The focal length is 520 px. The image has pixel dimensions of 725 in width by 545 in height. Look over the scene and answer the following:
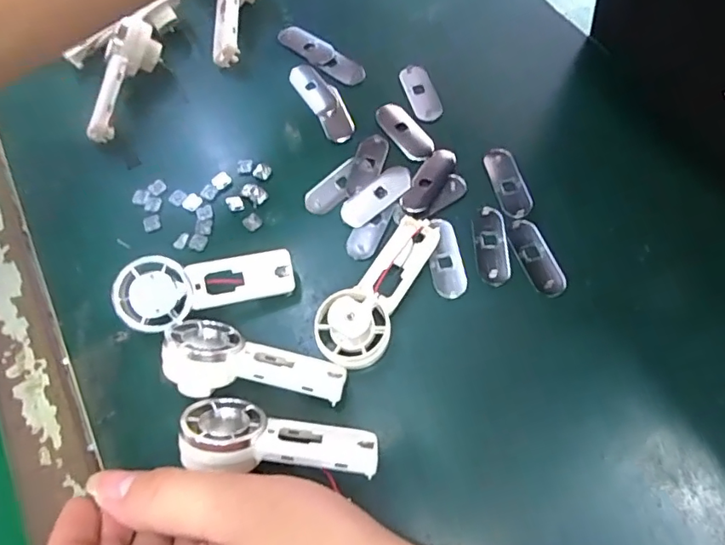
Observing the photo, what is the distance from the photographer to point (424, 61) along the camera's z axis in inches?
15.95

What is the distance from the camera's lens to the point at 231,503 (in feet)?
0.648

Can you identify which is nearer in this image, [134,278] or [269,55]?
[134,278]

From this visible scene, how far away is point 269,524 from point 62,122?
0.317m

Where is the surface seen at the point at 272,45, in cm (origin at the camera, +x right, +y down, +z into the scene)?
(-6.8, -17.1, 39.2)

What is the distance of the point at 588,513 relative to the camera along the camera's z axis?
25.6 centimetres

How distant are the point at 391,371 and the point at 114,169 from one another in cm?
23.2

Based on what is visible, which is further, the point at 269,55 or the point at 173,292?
the point at 269,55

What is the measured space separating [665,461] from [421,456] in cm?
12.3

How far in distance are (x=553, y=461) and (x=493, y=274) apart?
104mm

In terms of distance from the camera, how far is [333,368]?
275 millimetres

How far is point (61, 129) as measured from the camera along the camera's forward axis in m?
0.364

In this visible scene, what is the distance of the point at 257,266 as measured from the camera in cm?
29.4

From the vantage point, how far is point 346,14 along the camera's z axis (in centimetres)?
41.1

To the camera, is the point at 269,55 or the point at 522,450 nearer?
the point at 522,450

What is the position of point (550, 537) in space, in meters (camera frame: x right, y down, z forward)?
(0.091, 0.128, 0.251)

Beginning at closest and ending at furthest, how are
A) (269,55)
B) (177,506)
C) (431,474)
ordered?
(177,506), (431,474), (269,55)

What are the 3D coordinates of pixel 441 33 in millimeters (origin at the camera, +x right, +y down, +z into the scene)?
(62, -187, 408)

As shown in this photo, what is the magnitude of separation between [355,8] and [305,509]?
36.8cm

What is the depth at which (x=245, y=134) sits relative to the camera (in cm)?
35.6

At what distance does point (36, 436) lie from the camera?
28.1cm

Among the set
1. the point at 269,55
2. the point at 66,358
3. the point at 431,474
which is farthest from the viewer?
the point at 269,55

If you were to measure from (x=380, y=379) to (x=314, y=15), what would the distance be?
11.61 inches
